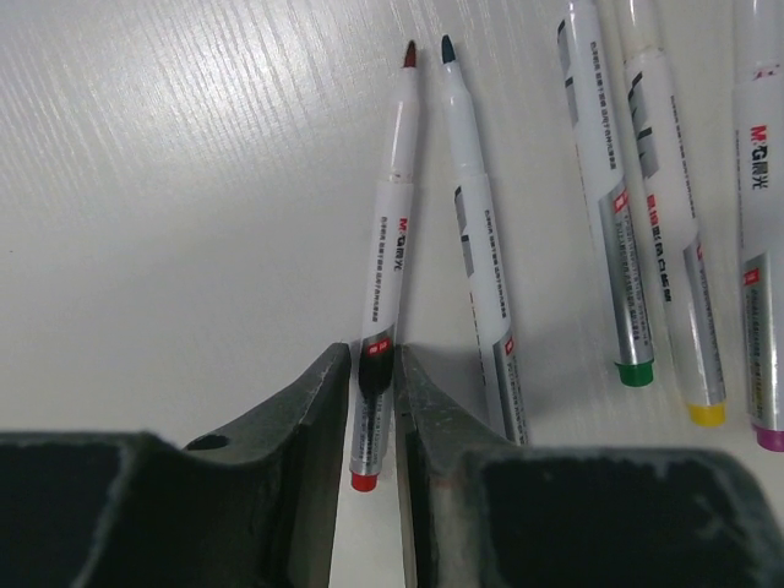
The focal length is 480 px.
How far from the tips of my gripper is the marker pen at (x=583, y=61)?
Distance is 95mm.
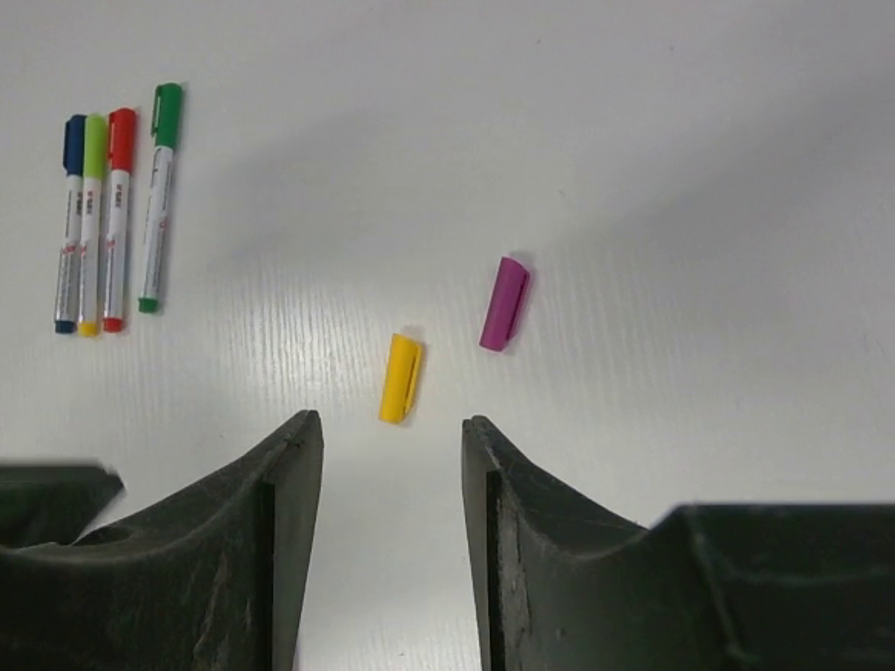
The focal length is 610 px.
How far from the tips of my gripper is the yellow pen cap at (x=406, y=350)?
Distance is 137mm.
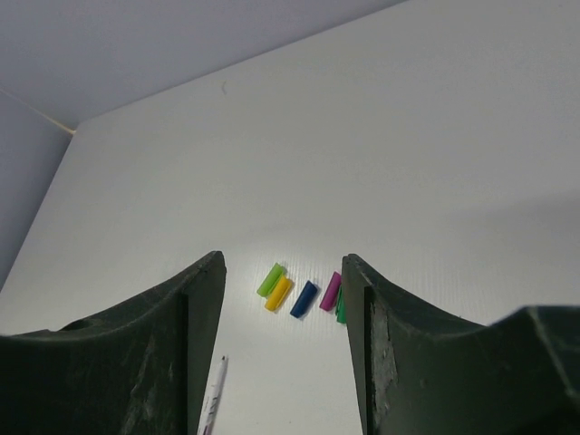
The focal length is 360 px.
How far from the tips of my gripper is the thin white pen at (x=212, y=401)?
Distance is 317mm.
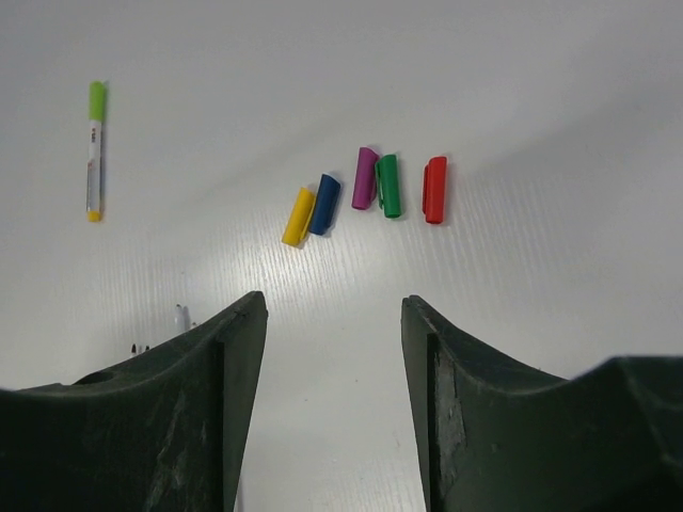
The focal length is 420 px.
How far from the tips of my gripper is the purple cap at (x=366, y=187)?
Distance is 145mm.
